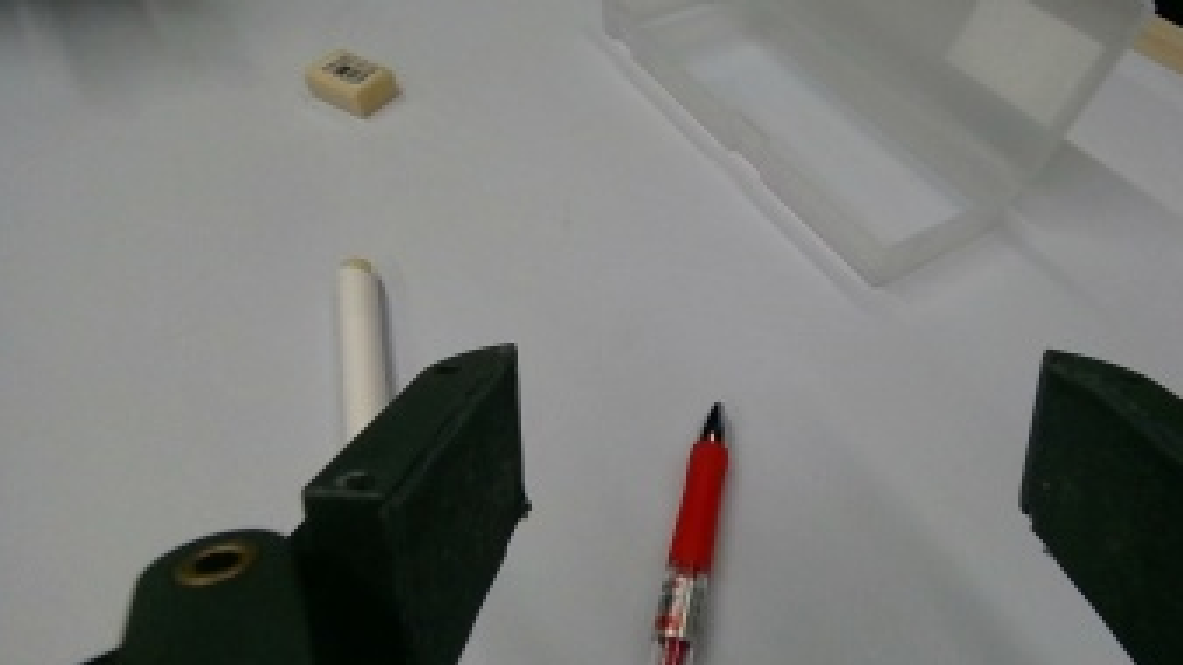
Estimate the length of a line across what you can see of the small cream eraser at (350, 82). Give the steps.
Actual span ≈ 3.5 cm
Edge pixels: (312, 65), (389, 100)
Span in pixels = sqrt((389 - 312)^2 + (100 - 65)^2) = 85 px
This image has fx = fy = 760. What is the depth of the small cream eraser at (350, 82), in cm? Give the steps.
Distance = focal length * actual span / span in pixels = 760 * 3.5 / 85 = 31.3 cm
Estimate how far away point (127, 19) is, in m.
0.375
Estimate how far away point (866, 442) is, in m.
0.233
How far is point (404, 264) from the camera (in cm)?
27.5
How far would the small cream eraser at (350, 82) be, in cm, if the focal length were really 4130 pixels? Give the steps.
Distance = focal length * actual span / span in pixels = 4130 * 3.5 / 85 = 170.1 cm
